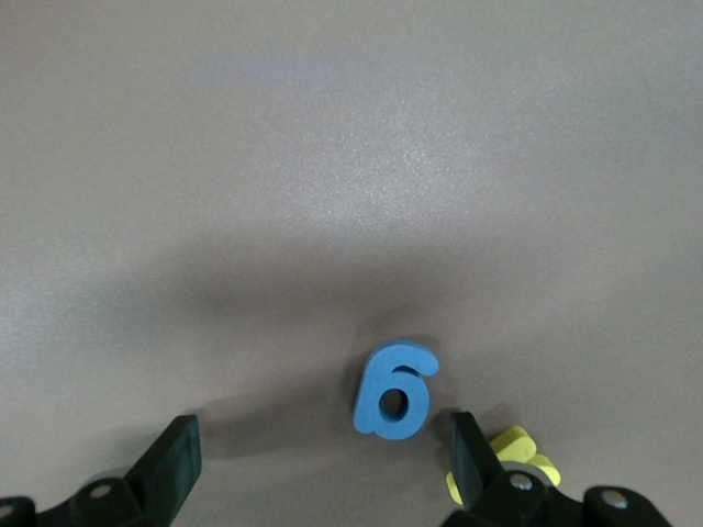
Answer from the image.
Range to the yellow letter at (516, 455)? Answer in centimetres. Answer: 14.4cm
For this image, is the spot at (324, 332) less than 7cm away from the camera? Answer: no
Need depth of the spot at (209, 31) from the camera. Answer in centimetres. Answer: 13.7cm
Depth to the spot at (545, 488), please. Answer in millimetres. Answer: 102mm
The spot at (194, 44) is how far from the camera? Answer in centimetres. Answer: 13.8cm
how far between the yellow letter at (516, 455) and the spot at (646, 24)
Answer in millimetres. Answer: 148mm
